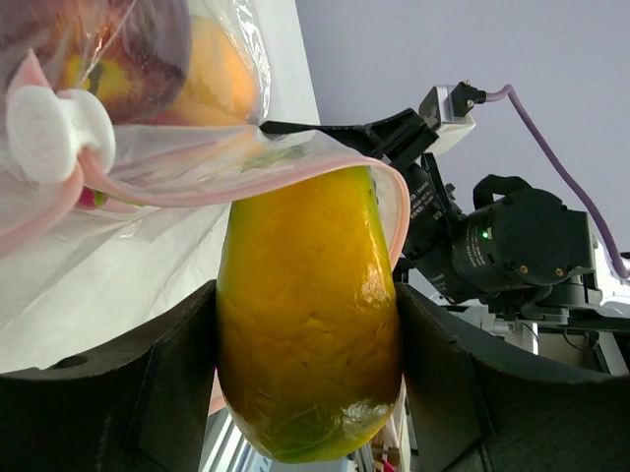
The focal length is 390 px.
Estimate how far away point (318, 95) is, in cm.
71.1
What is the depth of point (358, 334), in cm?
10.8
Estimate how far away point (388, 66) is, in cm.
65.3
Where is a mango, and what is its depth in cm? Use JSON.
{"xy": [309, 364], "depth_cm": 10.4}
